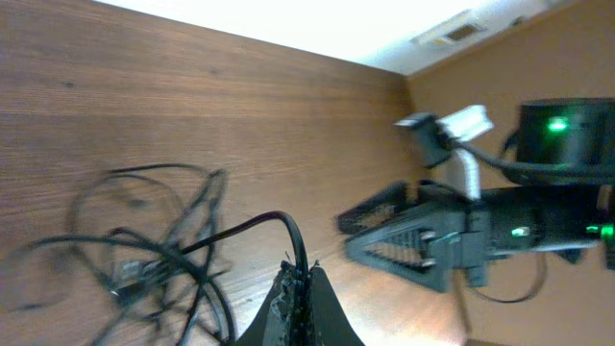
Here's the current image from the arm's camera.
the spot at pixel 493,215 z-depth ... 23.4 cm
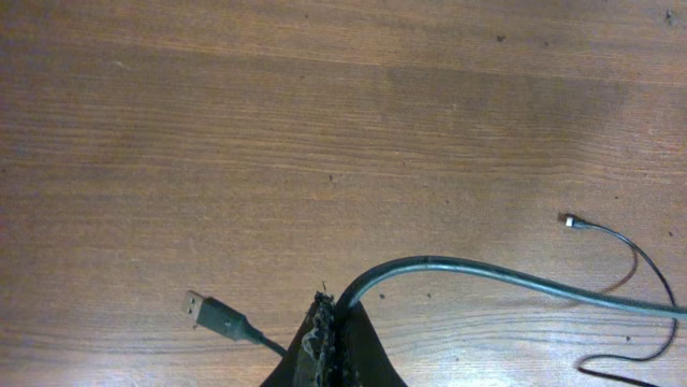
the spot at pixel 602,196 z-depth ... 35.4 cm
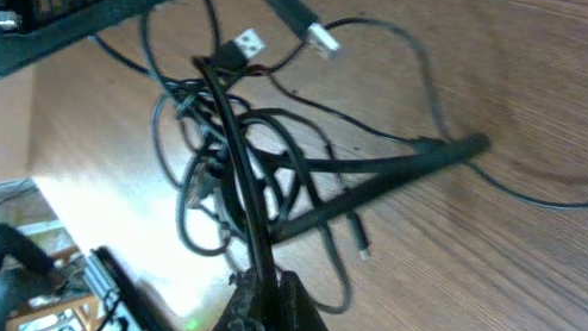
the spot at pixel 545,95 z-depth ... 23.0 cm
